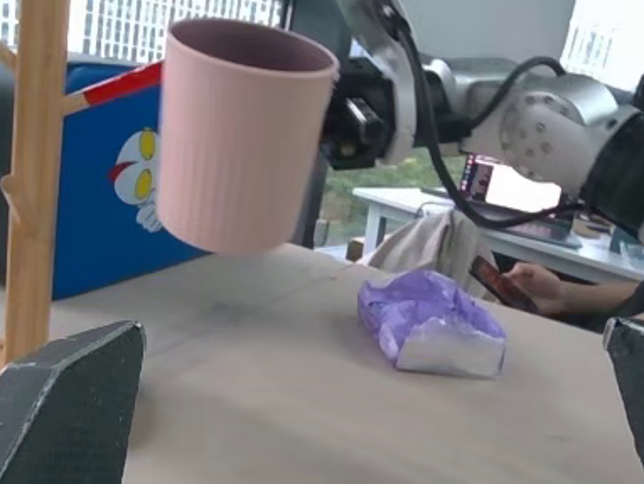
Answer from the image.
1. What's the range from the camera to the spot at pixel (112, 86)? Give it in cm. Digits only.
30.6
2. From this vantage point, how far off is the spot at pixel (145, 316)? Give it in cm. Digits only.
49.4
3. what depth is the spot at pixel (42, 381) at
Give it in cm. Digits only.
6.9
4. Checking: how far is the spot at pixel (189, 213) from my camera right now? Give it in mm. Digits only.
340
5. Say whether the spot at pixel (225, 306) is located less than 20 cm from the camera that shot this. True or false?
false
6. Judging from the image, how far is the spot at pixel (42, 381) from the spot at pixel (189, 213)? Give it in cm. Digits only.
27.5
